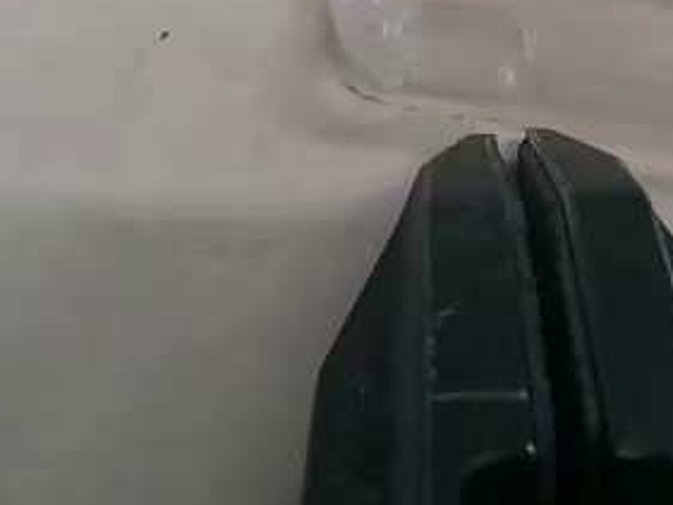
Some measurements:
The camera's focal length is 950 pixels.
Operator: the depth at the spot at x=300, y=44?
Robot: 117 mm
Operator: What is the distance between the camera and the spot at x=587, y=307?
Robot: 65 mm
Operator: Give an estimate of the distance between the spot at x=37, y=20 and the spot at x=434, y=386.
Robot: 86 mm
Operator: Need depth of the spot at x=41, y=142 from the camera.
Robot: 117 mm
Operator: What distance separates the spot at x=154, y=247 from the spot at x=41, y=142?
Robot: 21 mm
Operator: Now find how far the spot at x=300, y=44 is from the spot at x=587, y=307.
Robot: 63 mm
